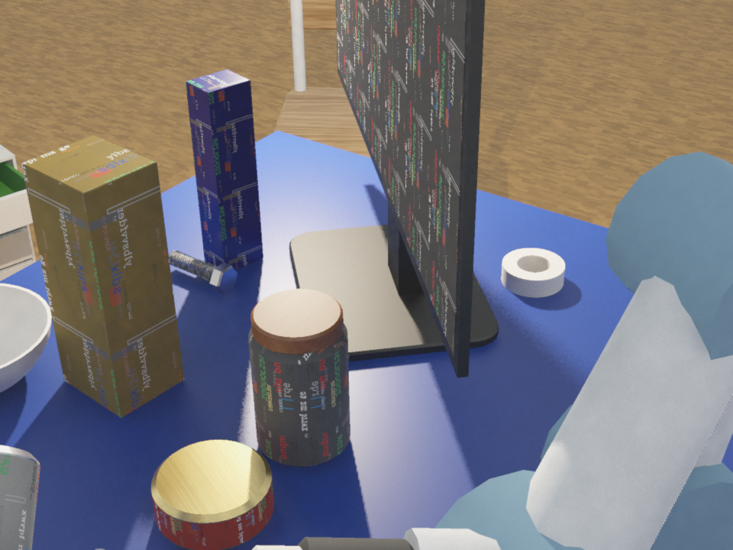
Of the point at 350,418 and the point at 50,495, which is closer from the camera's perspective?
the point at 50,495

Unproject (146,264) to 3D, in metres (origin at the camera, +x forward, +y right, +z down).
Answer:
(0.845, -0.170, -0.008)

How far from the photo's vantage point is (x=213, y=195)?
1030 millimetres

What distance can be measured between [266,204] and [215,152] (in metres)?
0.20

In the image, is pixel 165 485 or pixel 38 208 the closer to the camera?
pixel 165 485

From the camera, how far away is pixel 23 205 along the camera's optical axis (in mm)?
2314

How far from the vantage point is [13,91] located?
3.91 metres

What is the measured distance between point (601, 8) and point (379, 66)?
12.842ft

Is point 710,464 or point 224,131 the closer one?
point 710,464

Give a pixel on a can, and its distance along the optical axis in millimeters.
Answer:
[213,495], 755 millimeters

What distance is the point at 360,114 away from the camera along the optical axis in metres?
1.07

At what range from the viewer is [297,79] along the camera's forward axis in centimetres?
265.3

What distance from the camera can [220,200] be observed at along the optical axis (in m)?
1.03

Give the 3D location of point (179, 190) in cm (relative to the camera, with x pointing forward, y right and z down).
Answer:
(122.4, -20.9, -9.4)

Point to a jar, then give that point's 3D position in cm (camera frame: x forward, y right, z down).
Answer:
[300,376], at (77.9, -4.7, 7.3)

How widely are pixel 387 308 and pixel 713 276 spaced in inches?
19.18

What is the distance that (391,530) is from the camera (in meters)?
0.77

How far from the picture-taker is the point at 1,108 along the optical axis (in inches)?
148.61

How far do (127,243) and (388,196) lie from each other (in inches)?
9.63
